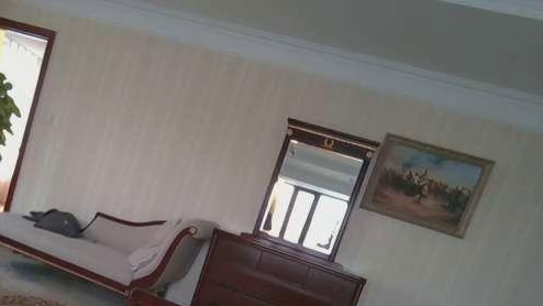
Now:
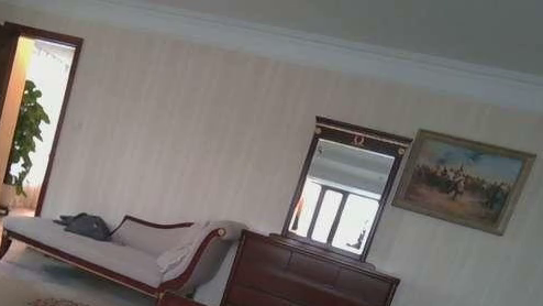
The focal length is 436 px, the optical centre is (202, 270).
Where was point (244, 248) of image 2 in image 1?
[216, 247]
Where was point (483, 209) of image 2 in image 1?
[445, 213]
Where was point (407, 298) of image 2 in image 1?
[373, 298]
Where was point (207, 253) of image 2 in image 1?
[178, 251]
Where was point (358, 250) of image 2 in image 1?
[327, 250]
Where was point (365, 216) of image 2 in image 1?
[335, 217]
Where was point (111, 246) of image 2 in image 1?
[82, 243]
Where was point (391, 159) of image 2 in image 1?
[360, 162]
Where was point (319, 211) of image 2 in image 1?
[291, 212]
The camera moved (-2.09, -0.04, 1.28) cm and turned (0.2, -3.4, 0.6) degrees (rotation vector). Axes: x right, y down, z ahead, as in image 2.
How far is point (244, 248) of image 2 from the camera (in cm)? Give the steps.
Match in image 1: (216, 247)
Lens distortion: small
With the camera's turn undone = (216, 247) rotated by (-0.2, 3.4, -0.6) degrees = (242, 248)
Disparity in x = 242 - 244 = -2 px, too small to triangulate
Estimated depth ≈ 326.7 cm
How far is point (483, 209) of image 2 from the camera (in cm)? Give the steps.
Match in image 1: (445, 213)
Lens distortion: small
With the camera's turn undone = (445, 213) rotated by (-0.2, 3.4, -0.6) degrees = (479, 210)
Disparity in x = 479 - 483 = -4 px, too small to triangulate
Estimated depth ≈ 319.5 cm
